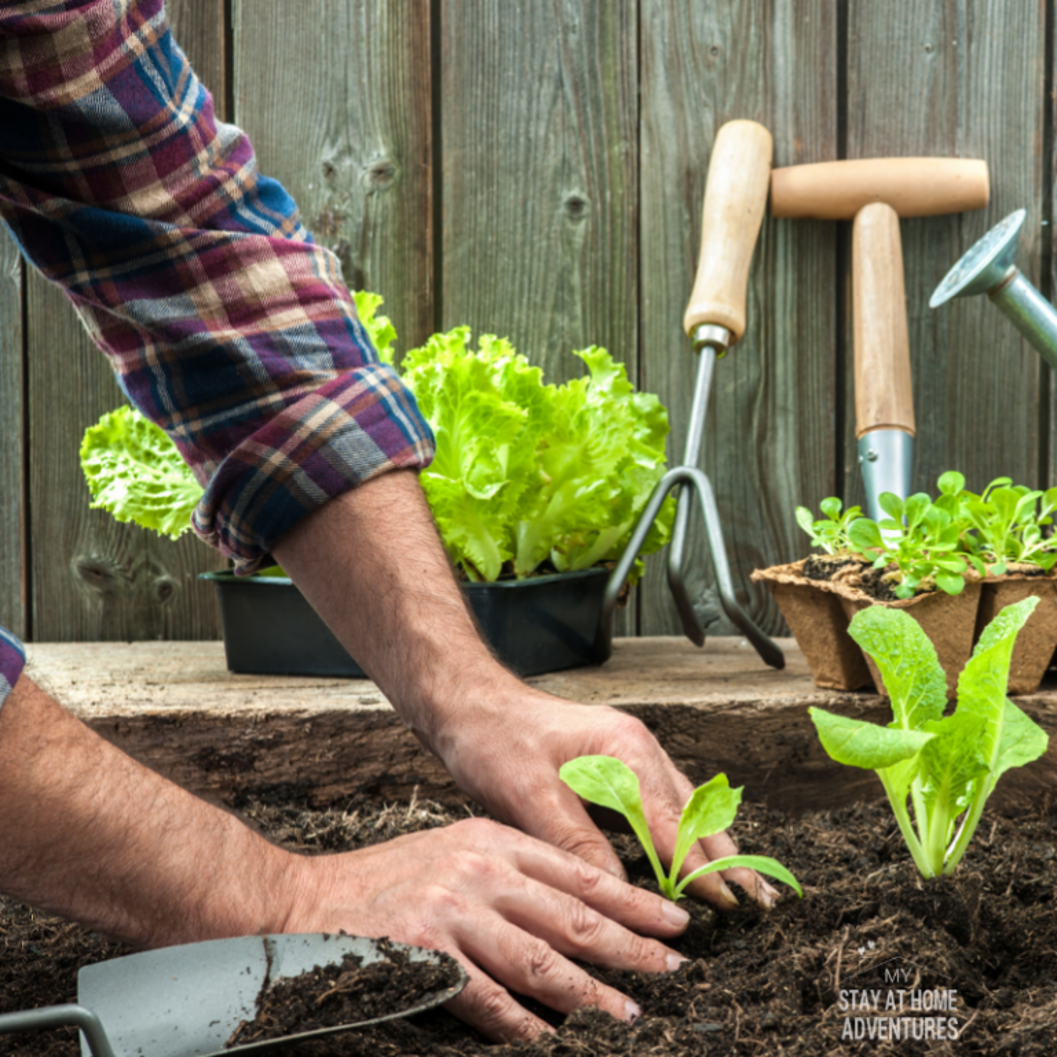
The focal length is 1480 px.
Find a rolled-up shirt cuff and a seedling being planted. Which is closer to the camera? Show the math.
Rolled-up shirt cuff: at (311, 460), depth: about 71.8 cm
Seedling being planted: at (932, 738), depth: about 63.8 cm
Depths: 63.8 < 71.8
Answer: seedling being planted
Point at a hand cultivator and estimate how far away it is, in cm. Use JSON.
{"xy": [710, 344], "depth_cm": 97.1}
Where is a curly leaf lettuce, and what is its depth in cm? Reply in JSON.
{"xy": [534, 457], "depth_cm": 91.5}
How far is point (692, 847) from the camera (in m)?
0.645
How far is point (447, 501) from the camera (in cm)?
89.3
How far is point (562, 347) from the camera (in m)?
1.094
